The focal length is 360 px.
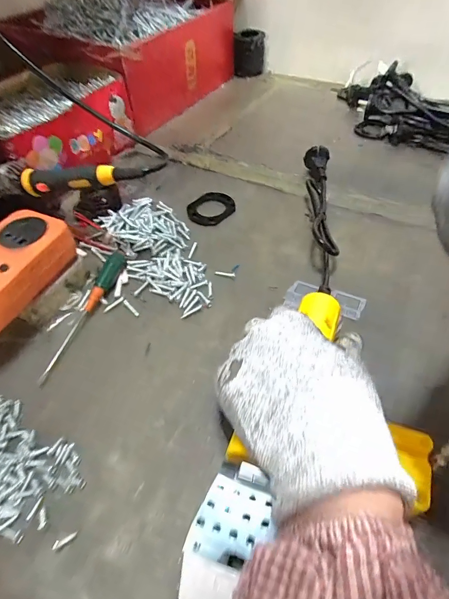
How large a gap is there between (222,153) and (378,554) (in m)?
0.52

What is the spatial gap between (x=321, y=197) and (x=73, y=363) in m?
0.33

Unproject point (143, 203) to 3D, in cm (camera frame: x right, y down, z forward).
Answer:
(-9.8, -11.5, 45.2)

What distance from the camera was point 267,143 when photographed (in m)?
0.55

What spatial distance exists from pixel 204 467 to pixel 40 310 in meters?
0.20

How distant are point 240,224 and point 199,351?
0.18m

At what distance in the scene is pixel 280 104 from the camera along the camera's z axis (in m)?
0.63

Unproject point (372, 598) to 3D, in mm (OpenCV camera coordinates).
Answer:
(49, 100, 112)

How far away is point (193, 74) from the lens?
2.050 feet

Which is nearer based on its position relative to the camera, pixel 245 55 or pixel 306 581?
pixel 306 581

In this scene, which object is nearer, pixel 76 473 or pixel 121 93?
pixel 76 473

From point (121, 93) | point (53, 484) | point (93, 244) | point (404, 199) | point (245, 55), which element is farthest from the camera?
point (245, 55)

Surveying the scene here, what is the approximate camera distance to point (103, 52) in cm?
51.3

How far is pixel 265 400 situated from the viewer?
0.20 metres

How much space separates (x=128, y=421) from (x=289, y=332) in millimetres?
144

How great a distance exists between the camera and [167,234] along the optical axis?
41.5 cm

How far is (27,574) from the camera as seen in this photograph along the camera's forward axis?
20.7cm

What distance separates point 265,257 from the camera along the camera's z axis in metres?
0.39

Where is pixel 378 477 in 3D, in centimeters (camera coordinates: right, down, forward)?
(6.6, 7.6, 14.6)

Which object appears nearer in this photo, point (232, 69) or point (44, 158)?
point (44, 158)

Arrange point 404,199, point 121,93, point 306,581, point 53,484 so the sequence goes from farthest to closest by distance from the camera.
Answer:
point 121,93 → point 404,199 → point 53,484 → point 306,581

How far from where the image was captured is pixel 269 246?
401 mm

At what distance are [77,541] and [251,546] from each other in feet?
0.36
